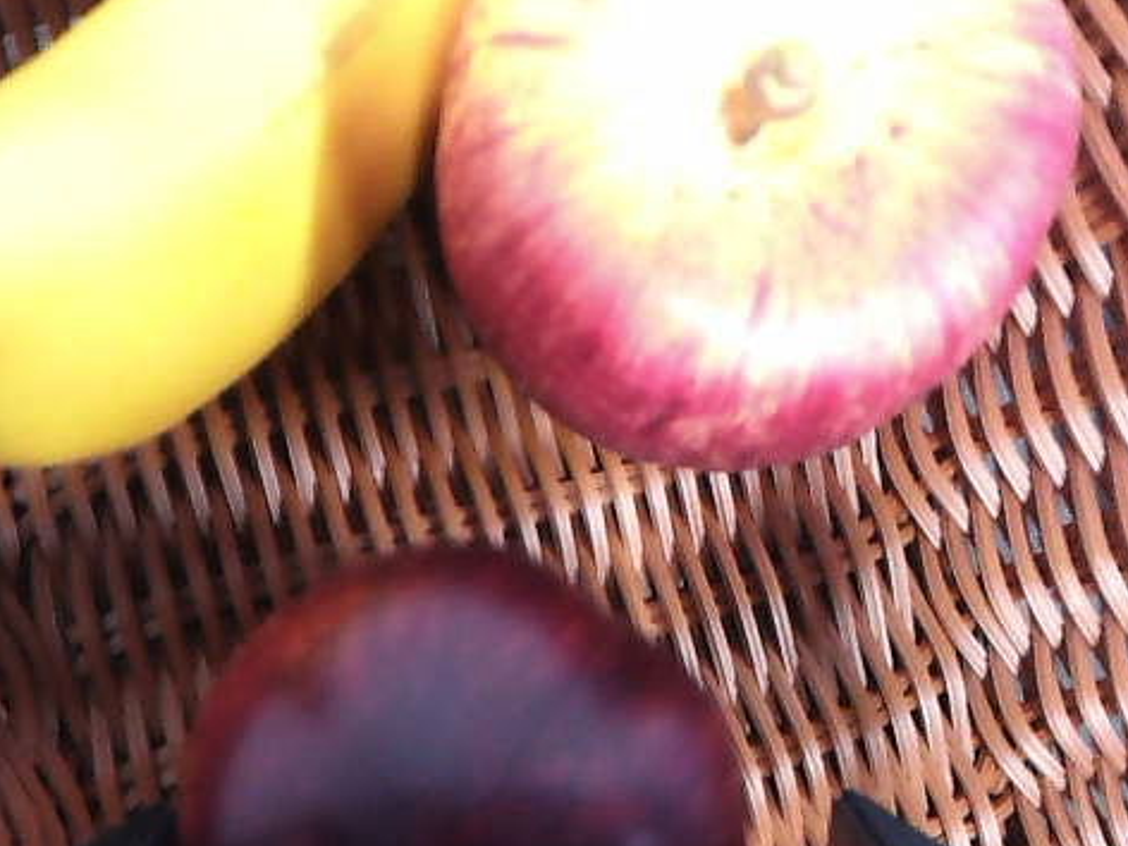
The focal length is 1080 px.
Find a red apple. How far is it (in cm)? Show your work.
Location: (739, 218)
Edge pixels: (440, 230), (1045, 230)
Size in pixels = 1045 - 440 = 605 px
Physical size ≈ 6.4 cm
Depth = focal length * physical size / size in pixels = 1080 * 6.4 / 605 = 11.4 cm
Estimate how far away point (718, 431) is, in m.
0.114
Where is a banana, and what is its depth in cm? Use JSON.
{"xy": [96, 242], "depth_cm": 10.2}
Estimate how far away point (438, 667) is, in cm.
10.1
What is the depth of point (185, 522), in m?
0.162
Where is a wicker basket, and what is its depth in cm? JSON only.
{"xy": [978, 615], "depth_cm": 16.5}
